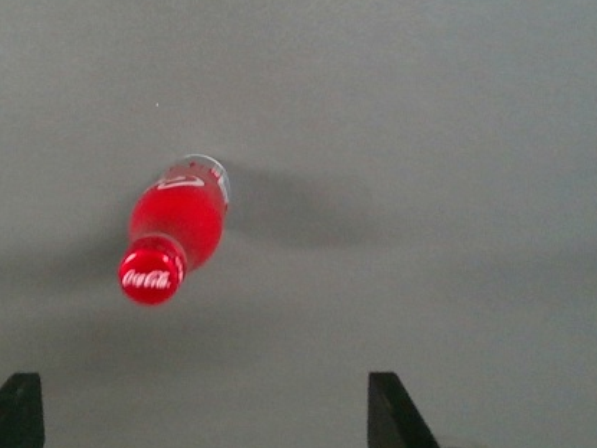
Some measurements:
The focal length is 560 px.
1. Does the robot need to move its hand up or down, as its camera sees things, to point at the bottle?
up
2. Gripper needs to go left or right to reach the bottle?
left
3. The bottle: still ahead of the fingertips after they advance 2 inches in the direction they face? True or false?
true
